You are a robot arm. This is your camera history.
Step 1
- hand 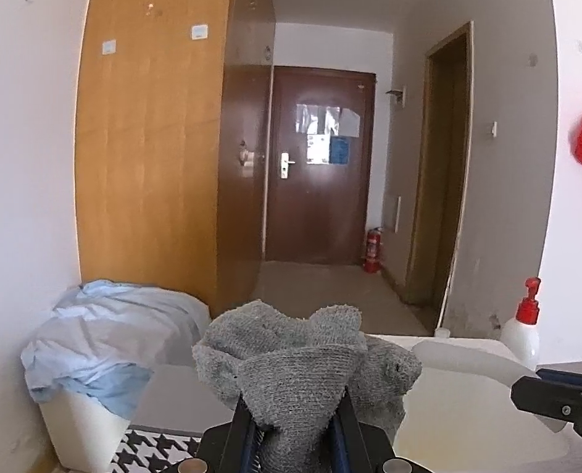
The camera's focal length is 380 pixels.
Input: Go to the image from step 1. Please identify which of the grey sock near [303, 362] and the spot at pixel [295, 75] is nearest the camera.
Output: the grey sock near [303, 362]
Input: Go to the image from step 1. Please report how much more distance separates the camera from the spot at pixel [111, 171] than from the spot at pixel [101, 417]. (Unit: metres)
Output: 0.38 m
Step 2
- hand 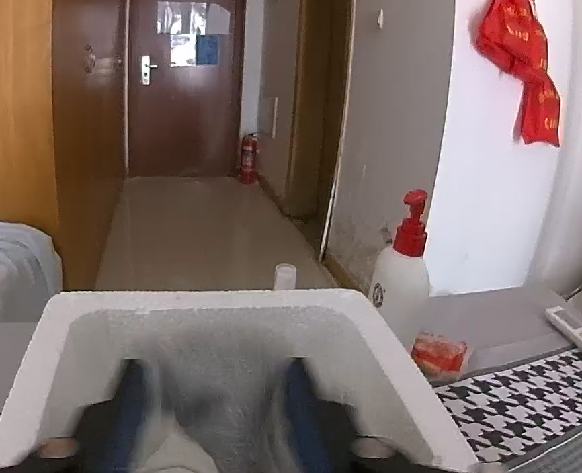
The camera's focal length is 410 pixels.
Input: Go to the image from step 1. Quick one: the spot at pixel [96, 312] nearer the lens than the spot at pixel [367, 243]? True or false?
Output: true
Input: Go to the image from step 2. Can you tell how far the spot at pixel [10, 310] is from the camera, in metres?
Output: 0.88 m
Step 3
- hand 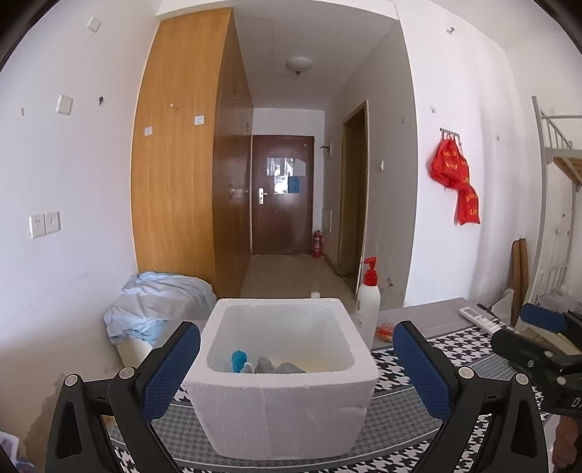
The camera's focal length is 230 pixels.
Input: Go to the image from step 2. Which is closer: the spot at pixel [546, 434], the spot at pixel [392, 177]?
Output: the spot at pixel [546, 434]
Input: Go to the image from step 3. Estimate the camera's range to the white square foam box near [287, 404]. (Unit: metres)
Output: 0.16 m
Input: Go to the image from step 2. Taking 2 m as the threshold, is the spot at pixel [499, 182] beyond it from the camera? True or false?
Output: false
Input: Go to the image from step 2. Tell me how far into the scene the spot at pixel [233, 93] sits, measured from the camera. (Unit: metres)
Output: 3.59 m
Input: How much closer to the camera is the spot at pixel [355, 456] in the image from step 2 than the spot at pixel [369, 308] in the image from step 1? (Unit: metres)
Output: 2.74 m
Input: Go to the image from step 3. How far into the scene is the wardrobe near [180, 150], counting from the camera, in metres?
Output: 1.25 m
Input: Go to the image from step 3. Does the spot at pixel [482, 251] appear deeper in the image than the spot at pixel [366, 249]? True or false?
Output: false
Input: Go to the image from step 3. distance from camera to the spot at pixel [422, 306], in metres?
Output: 0.61 m
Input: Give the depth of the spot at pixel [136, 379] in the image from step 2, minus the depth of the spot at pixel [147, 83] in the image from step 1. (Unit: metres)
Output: -1.16 m
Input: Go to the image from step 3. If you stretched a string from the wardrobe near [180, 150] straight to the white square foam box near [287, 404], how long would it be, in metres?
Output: 1.45 m
